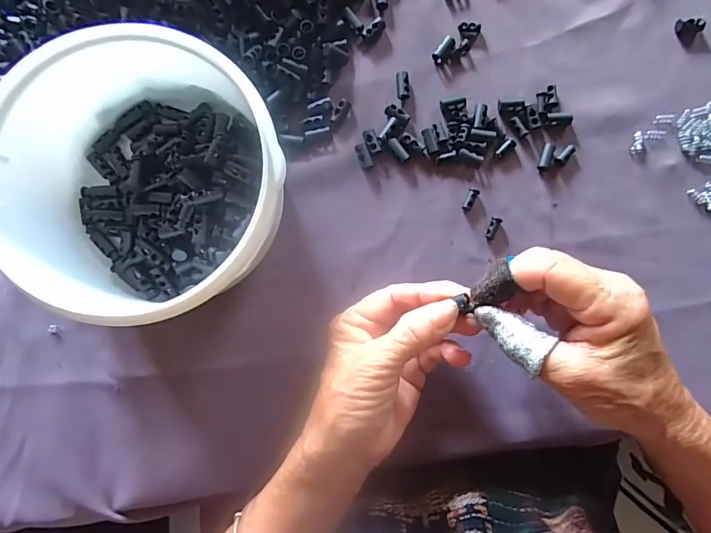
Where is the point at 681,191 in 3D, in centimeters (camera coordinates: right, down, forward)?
(23.9, -5.5, 29.1)

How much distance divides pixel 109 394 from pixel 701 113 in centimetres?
46.7

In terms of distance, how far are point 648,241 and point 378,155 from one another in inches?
8.04

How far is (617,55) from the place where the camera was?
297 millimetres

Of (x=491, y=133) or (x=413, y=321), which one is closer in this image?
(x=413, y=321)

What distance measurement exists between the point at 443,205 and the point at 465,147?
44mm

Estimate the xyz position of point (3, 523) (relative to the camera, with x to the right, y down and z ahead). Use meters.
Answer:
(-0.231, 0.170, 0.299)

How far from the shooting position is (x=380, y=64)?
312 mm

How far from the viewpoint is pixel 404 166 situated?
0.306m

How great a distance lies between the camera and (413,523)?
28.0 centimetres

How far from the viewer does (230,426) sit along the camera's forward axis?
0.298 meters

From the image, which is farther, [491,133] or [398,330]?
[491,133]

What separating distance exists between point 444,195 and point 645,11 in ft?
0.679

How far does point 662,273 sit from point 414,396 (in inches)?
7.87

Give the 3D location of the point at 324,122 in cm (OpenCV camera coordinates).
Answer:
(-2.1, -10.3, 30.6)

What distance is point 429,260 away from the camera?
30.2 centimetres

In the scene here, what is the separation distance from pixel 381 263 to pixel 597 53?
8.72 inches

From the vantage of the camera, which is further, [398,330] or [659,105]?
[659,105]

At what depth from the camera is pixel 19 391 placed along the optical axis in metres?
0.305

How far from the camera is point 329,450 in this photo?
23.4cm

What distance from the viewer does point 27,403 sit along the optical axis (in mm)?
304
